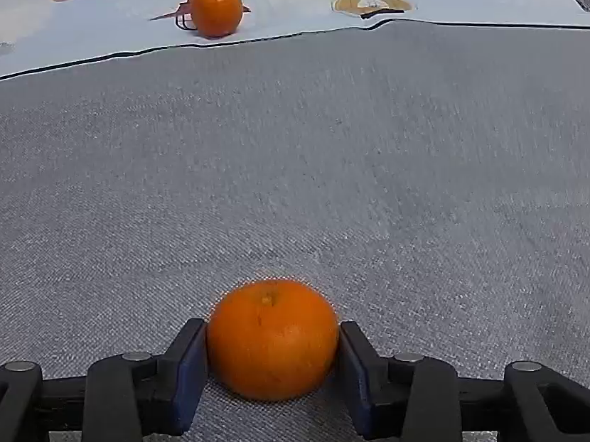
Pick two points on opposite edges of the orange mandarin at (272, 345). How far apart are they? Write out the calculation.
True size: about 3.1 cm
Edges: (272, 279), (272, 402)
Size in pixels = 402 - 279 = 123 px
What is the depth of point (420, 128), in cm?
24.9
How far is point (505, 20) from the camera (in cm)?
36.2
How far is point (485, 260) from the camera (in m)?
0.180
